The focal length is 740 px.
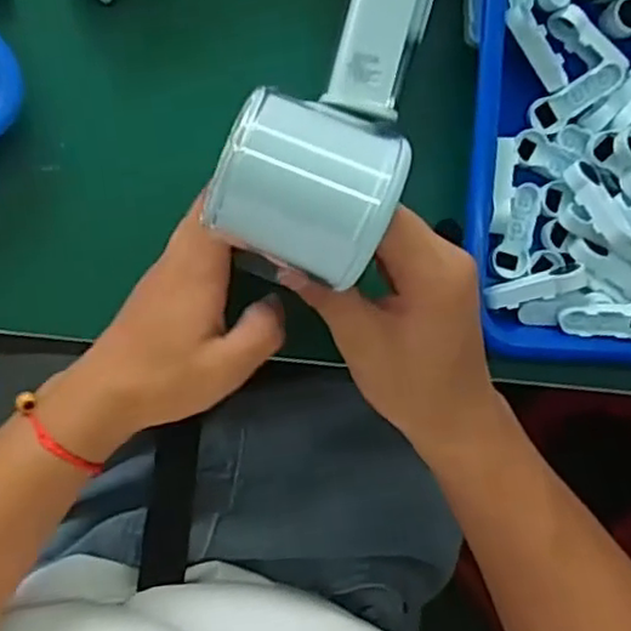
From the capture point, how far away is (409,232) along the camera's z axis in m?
0.306

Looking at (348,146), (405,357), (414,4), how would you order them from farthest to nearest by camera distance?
(414,4), (405,357), (348,146)

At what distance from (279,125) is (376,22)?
151mm

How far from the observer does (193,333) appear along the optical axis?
1.038 ft

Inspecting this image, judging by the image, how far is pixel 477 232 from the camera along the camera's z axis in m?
0.385

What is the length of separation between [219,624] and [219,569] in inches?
1.75

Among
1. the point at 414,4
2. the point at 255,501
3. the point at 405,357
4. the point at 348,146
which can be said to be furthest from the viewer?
the point at 255,501

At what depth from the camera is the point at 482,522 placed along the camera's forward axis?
0.349 m

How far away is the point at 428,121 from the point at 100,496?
280 mm

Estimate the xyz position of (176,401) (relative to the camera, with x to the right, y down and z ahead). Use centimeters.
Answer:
(-6.3, 3.8, 32.4)

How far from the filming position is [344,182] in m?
0.243

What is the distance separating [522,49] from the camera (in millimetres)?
393

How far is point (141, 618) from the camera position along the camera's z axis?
1.204ft

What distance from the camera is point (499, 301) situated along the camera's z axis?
15.58 inches

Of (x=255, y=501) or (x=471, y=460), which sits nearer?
(x=471, y=460)

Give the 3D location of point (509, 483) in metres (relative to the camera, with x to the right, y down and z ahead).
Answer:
(0.082, 0.073, 0.338)

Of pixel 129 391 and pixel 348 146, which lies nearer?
pixel 348 146

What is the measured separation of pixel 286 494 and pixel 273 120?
10.63 inches

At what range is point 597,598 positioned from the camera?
0.343 metres

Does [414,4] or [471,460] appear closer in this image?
[471,460]

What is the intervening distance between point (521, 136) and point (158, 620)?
0.313 metres

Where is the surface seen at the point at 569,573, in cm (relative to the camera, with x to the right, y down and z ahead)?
(10.9, 11.3, 34.4)

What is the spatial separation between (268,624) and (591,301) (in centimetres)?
23.3
